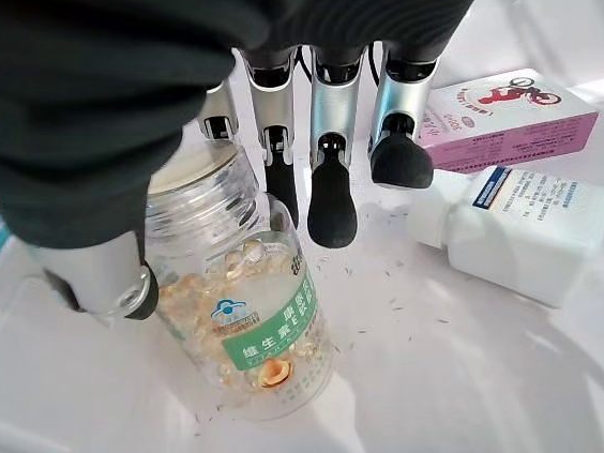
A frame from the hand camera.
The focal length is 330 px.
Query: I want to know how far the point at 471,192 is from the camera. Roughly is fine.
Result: About 14cm
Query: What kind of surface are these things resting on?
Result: They are on a smooth white surface with small dark specks scattered on it.
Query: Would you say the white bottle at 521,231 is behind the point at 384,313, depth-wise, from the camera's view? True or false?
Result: False
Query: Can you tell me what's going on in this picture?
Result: A robotic hand with black and silver fingers is positioned at a clear jar of amber capsules with a green label, with a white bottle and a pink and white box lying nearby.
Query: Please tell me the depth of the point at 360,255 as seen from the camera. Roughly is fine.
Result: About 17cm
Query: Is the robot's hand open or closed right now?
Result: Open, around a jar
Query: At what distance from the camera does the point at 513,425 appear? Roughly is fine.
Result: About 11cm
